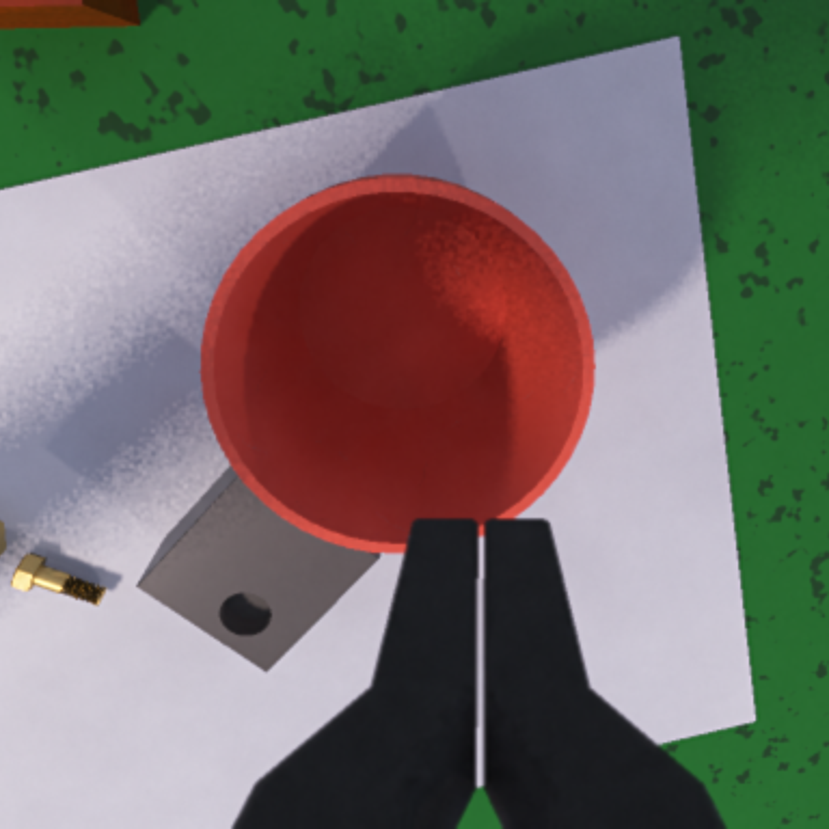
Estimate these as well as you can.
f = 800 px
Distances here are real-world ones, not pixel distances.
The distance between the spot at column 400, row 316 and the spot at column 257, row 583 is 4.1 inches.
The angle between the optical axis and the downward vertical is 20 degrees.
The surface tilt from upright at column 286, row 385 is 12 degrees.
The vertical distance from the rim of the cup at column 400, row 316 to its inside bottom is 3.0 inches.
